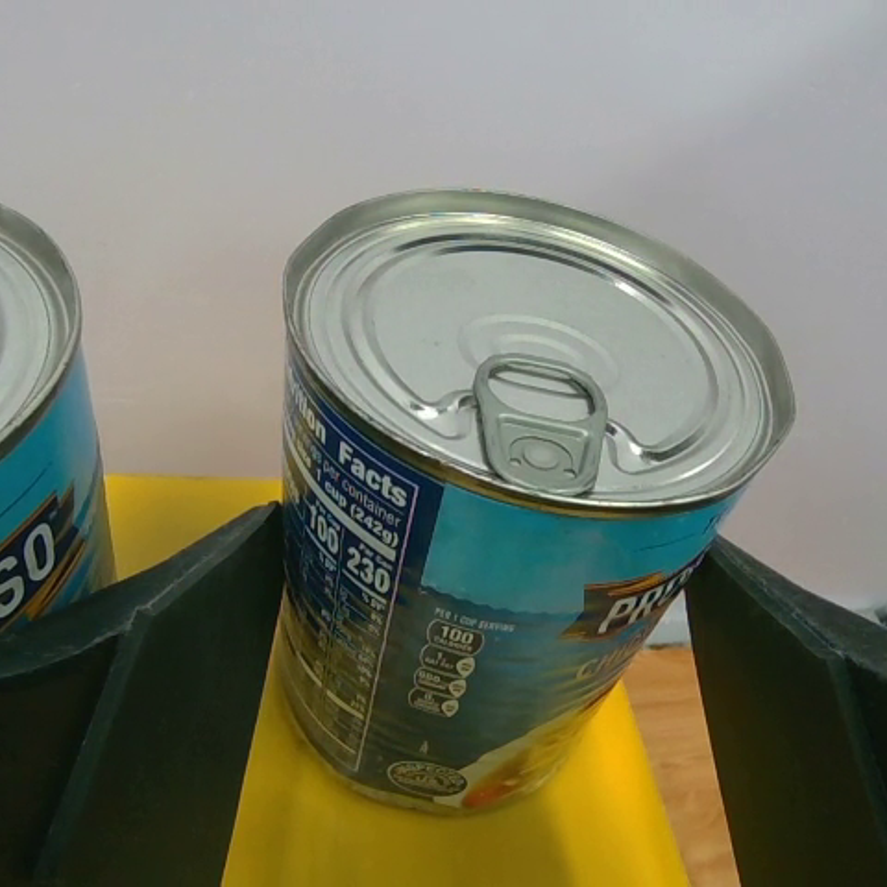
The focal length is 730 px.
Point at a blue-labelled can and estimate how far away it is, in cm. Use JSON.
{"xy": [536, 405], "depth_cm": 10.5}
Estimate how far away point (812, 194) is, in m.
0.39
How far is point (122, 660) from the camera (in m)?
0.08
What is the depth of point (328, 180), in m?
0.33
